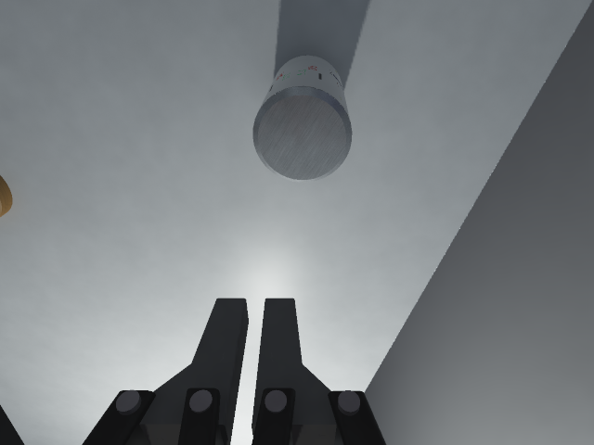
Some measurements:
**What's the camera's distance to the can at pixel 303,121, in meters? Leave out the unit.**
0.217

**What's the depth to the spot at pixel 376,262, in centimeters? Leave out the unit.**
44.0

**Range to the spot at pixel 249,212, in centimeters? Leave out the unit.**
40.6

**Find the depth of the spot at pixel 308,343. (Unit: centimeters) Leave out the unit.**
54.3

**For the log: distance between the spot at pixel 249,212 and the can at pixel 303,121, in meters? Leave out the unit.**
0.206

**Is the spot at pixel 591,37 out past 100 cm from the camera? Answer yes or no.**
no

